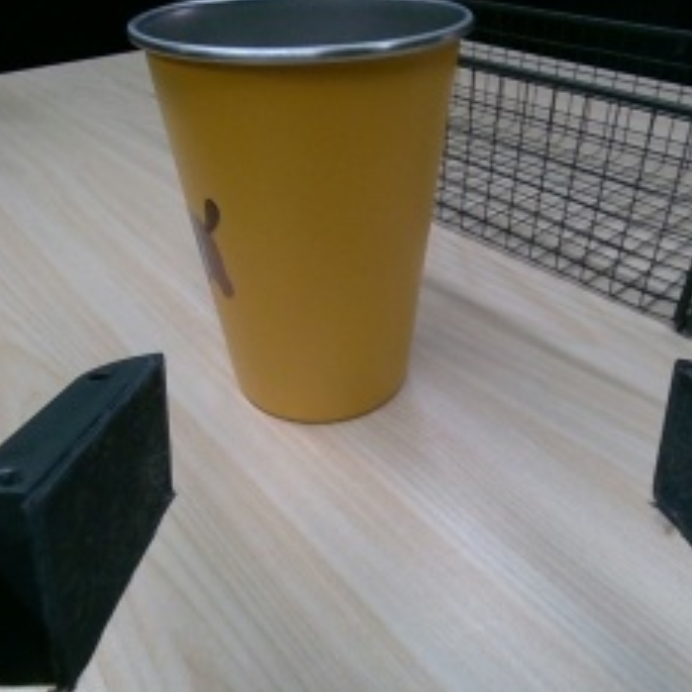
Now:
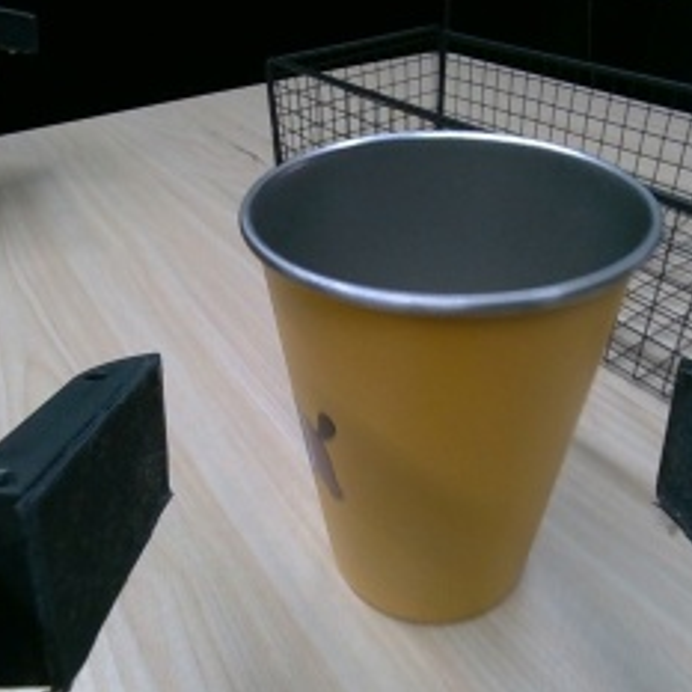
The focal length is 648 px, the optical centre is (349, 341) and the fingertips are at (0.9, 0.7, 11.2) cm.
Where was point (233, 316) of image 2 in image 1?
[146, 222]
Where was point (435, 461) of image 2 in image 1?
[306, 229]
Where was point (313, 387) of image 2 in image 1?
[197, 173]
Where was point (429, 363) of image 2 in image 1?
[292, 119]
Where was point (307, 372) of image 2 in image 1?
[191, 159]
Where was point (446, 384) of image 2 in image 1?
[309, 141]
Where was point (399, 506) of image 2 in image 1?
[282, 286]
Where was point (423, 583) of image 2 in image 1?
[315, 375]
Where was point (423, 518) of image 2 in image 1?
[304, 296]
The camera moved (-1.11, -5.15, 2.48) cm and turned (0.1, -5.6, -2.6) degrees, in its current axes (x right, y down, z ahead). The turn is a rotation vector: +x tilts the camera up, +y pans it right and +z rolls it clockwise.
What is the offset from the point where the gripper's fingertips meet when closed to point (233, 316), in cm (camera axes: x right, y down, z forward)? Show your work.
Match in image 1: (146, 222)
Lens distortion: small
With the camera's turn undone = (146, 222) rotated by (-0.1, 5.6, 2.6) degrees = (219, 219)
Shift in y = 219 - 316 = -97 px
Pixels from centre = 219 - 341 = -122 px
Depth = (focal length × move down - pixels from centre × move ahead) / shift = (648 × (-5.15) - (-122) × 2.48) / (-97) = (-3337.2 - (-302.56)) / (-97) = -3034.64 / (-97) = 31.3 cm
Right of the camera = (x - centre x) × depth / focal length = (233 - 349) × 31.3 / 648 = -5.6 cm
Down from the camera = (y - centre y) × depth / focal length = (316 - 341) × 31.3 / 648 = -1.2 cm
From the fingertips = (right, down, depth) - fingertips = (-5.6, -1.2, 31.3) - (0.9, 0.7, 11.2) = (-6.5, -1.9, 20.1) cm
Between the fingers? no
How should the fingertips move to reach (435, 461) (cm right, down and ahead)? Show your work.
Match in image 1: (306, 229)
Lens distortion: small
With the camera's turn undone = (306, 229) rotated by (-0.1, 5.6, 2.6) degrees = (374, 230)
Shift in y = 230 - 461 = -231 px
Pixels from centre = 230 - 341 = -111 px
Depth = (focal length × move down - pixels from centre × move ahead) / shift = (648 × (-5.15) - (-111) × 2.48) / (-231) = (-3337.2 - (-275.28)) / (-231) = -3061.92 / (-231) = 13.3 cm
Right of the camera = (x - centre x) × depth / focal length = (435 - 349) × 13.3 / 648 = 1.8 cm
Down from the camera = (y - centre y) × depth / focal length = (461 - 341) × 13.3 / 648 = 2.5 cm
From the fingertips = (right, down, depth) - fingertips = (1.8, 2.5, 13.3) - (0.9, 0.7, 11.2) = (0.9, 1.8, 2.1) cm
Between the fingers? no
